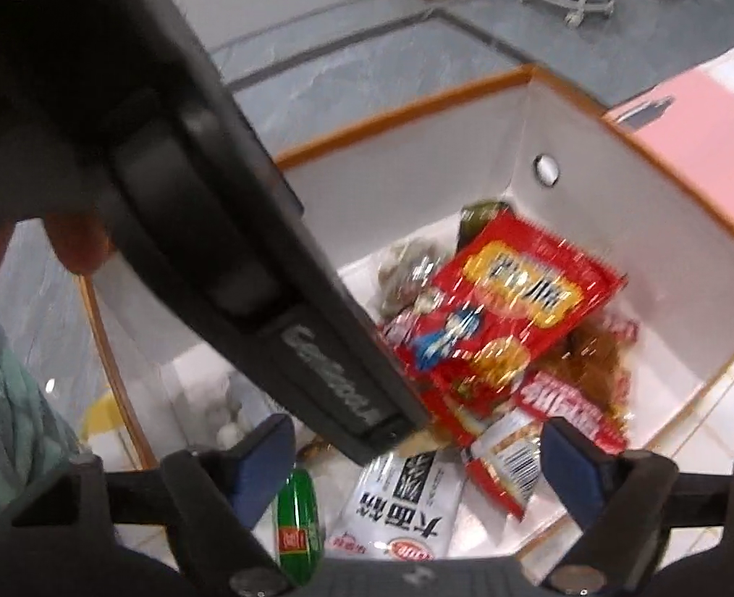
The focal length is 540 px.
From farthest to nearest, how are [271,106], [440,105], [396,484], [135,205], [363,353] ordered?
[271,106]
[440,105]
[396,484]
[363,353]
[135,205]

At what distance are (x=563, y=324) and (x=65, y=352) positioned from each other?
0.845 metres

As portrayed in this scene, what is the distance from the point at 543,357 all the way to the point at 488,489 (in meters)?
0.074

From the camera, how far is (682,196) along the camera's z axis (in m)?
0.259

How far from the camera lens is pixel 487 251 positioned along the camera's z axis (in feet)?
0.958

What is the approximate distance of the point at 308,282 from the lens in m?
0.073

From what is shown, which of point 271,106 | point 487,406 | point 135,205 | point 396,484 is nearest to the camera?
point 135,205

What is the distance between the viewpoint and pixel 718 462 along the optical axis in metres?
0.277

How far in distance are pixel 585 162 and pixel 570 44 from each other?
4.085 ft

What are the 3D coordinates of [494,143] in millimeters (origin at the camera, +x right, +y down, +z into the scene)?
(85, -105, 353)

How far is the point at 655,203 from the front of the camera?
0.917 ft

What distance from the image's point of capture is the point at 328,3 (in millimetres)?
1447

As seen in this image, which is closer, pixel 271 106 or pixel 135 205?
pixel 135 205

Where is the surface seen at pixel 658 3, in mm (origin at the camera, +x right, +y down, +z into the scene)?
(1019, -1072, 1538)

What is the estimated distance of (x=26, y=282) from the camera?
92.0 cm

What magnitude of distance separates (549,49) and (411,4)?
445mm

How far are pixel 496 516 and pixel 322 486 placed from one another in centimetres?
9.5

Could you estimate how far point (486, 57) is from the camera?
4.148ft

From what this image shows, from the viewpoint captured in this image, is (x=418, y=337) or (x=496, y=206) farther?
(x=496, y=206)

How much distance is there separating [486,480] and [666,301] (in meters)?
0.164

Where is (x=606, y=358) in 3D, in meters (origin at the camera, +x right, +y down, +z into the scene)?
(0.137, 0.035, 0.291)

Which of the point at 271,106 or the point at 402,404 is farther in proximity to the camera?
the point at 271,106

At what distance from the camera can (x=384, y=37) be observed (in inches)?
52.41
